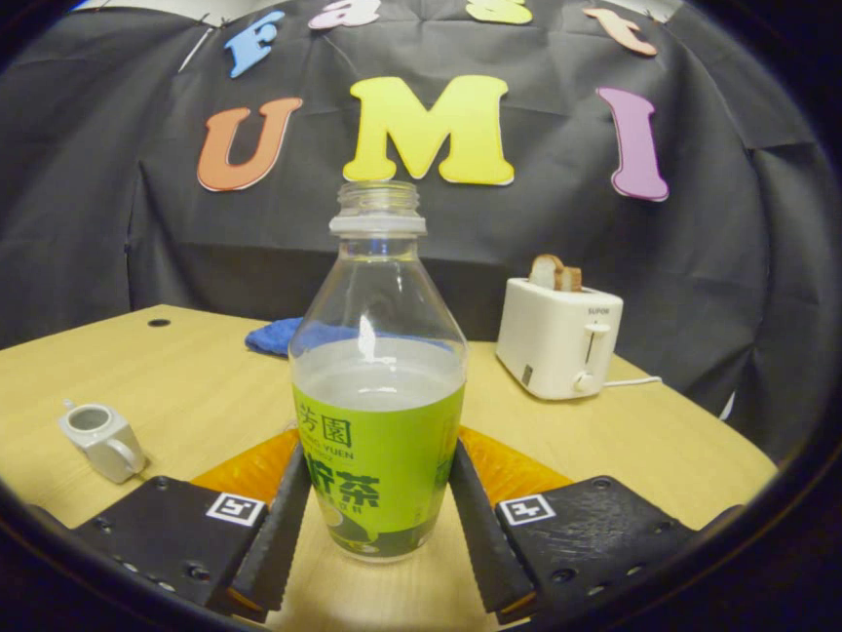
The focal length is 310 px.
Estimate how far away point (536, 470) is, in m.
0.085
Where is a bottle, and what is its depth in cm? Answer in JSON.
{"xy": [378, 345], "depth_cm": 9.5}
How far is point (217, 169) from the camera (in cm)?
75.2
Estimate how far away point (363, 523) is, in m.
0.096
